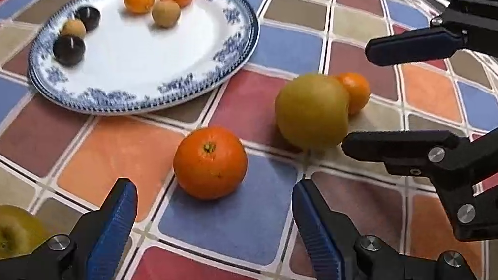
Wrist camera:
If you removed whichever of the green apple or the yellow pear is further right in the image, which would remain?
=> the green apple
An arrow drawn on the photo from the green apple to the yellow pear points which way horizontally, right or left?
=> right
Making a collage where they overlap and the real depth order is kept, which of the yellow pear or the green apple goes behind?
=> the yellow pear
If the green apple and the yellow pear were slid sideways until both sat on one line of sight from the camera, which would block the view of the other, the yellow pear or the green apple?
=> the green apple
